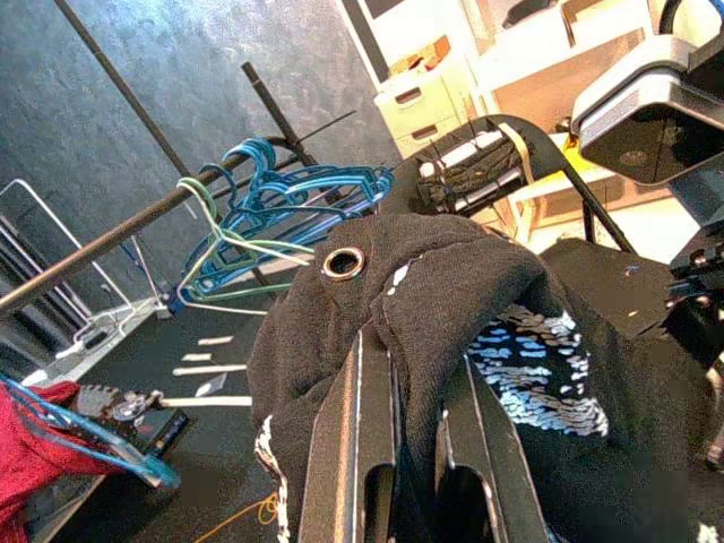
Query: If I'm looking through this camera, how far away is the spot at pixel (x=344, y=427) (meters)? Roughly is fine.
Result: 0.07 m
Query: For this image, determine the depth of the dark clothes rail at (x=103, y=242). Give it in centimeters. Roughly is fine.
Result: 49 cm
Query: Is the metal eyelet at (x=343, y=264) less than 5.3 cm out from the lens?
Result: nope
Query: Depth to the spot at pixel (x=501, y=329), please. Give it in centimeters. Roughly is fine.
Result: 9 cm
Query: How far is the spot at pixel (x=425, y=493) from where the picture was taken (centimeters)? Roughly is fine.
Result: 7 cm
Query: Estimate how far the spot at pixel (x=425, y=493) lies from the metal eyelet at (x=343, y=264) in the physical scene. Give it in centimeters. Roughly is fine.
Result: 6 cm
